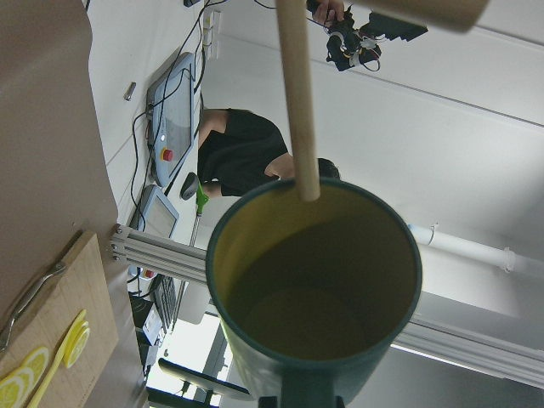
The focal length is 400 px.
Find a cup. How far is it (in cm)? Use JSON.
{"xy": [314, 282], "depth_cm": 21.0}
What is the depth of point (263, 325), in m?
0.203
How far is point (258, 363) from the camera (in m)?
0.136
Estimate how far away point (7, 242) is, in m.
0.388
